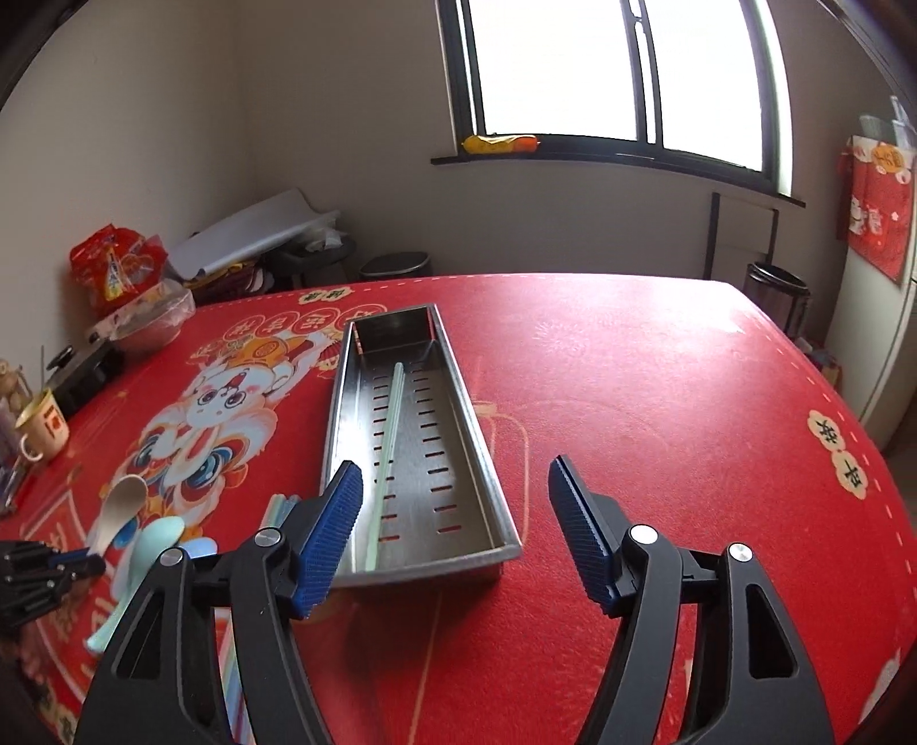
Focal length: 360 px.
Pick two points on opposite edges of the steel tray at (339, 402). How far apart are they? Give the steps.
Physical size ≈ 9.6 cm
Opposite edges: (323, 460), (481, 431)
Apparent size = sqrt((481 - 323)^2 + (460 - 431)^2) = 161 px
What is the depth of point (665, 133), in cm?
93.2
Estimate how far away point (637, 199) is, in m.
1.009
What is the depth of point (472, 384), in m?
0.316
